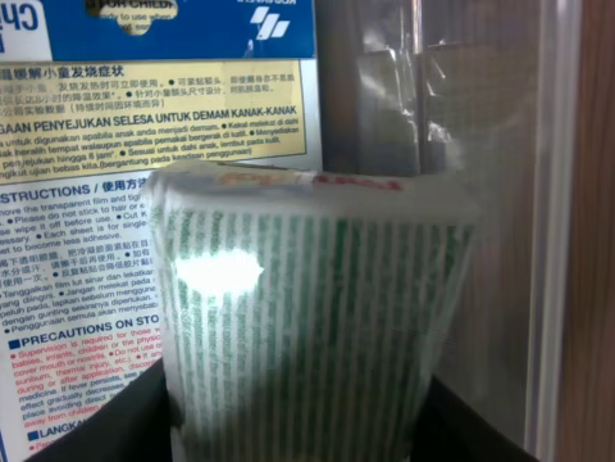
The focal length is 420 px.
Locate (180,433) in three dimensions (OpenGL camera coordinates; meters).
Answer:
(-0.023, -0.036, -0.072)

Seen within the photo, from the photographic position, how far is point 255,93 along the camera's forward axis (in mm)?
114

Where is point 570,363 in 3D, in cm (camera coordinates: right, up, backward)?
(15.9, -8.0, -25.7)

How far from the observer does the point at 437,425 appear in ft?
0.22

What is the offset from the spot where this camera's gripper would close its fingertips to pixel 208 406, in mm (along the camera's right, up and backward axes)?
(-12, 5, 26)

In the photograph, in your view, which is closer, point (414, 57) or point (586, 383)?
point (414, 57)

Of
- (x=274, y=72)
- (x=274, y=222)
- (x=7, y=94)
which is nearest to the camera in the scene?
(x=274, y=222)

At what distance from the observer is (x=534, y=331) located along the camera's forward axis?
238 millimetres

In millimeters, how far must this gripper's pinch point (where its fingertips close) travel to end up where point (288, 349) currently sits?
32

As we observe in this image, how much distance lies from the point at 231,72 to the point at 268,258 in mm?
68

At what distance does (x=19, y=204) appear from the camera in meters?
0.10

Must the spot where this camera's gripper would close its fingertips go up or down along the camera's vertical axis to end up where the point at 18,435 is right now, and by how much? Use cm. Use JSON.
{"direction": "down", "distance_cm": 2.1}

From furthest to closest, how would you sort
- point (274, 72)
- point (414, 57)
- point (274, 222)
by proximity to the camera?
1. point (414, 57)
2. point (274, 72)
3. point (274, 222)

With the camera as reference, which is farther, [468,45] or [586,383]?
[586,383]

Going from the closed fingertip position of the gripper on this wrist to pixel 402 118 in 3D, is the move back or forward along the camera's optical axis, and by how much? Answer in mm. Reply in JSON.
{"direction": "forward", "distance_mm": 81}

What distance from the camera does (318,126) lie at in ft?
0.41

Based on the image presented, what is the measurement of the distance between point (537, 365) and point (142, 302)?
228 mm

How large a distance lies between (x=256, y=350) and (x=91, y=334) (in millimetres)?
68

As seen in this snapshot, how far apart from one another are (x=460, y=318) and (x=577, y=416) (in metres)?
0.13

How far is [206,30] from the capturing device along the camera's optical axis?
0.11 meters

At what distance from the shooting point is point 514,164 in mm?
206

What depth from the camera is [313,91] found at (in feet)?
0.40

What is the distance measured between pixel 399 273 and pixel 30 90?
0.09 m

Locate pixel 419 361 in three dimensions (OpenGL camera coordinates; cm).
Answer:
(1.8, -2.1, -6.9)

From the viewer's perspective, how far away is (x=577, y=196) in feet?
0.75
